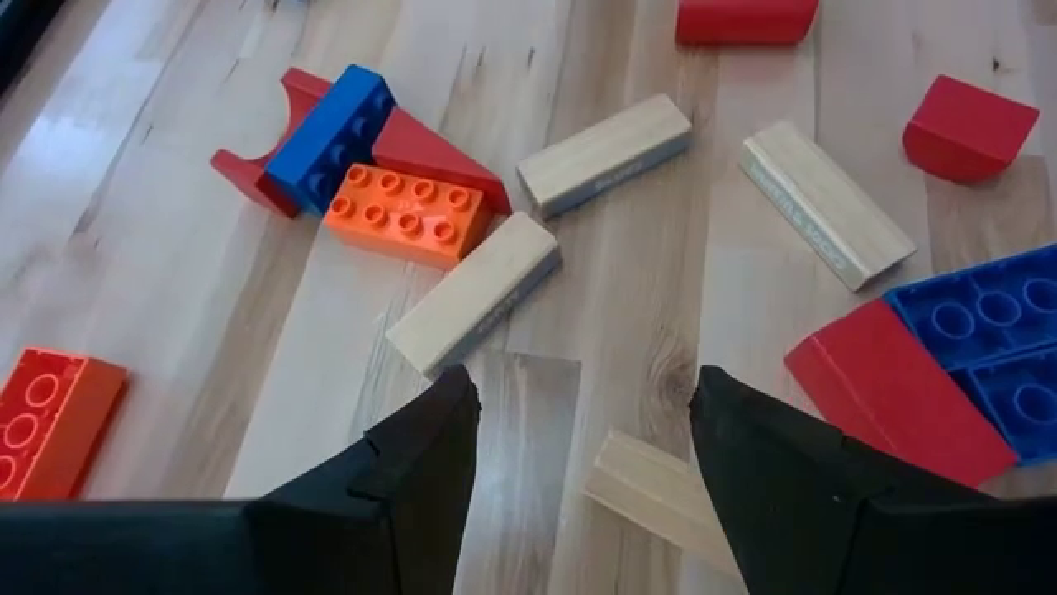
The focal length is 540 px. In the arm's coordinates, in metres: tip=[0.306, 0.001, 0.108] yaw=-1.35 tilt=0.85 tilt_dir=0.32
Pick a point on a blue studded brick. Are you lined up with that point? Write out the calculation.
Blue studded brick: pixel (327, 133)
Where the gripper would land if it went straight down: (593, 477)
Error right in the picture: about -0.106 m
Error up in the picture: about 0.140 m
Picture right, in the arm's axes = (cos(yaw), sin(yaw)) = (cos(-1.35), sin(-1.35)) = (0.219, -0.976)
Picture up, in the arm's axes = (-sin(yaw), cos(yaw)) = (0.976, 0.219)
Move = error right * picture right + error up * picture up = -0.106 * (0.219, -0.976) + 0.140 * (0.976, 0.219) = (0.113, 0.134) m
New position = tip + move = (0.306, 0.001) + (0.113, 0.134) = (0.419, 0.135) m
Distance to move = sqrt(0.113^2 + 0.134^2) = 0.175 m
Lined up (within 0.02 m)? 0.175 >= 0.02, so no
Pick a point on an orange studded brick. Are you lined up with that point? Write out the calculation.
Orange studded brick: pixel (405, 212)
Where the gripper would land if it went straight down: (593, 477)
Error right in the picture: about -0.071 m
Error up in the picture: about 0.103 m
Picture right, in the arm's axes = (cos(yaw), sin(yaw)) = (cos(-1.35), sin(-1.35)) = (0.219, -0.976)
Picture up, in the arm's axes = (-sin(yaw), cos(yaw)) = (0.976, 0.219)
Move = error right * picture right + error up * picture up = -0.071 * (0.219, -0.976) + 0.103 * (0.976, 0.219) = (0.085, 0.092) m
New position = tip + move = (0.306, 0.001) + (0.085, 0.092) = (0.391, 0.093) m
Distance to move = sqrt(0.085^2 + 0.092^2) = 0.125 m
Lined up (within 0.02 m)? 0.125 >= 0.02, so no
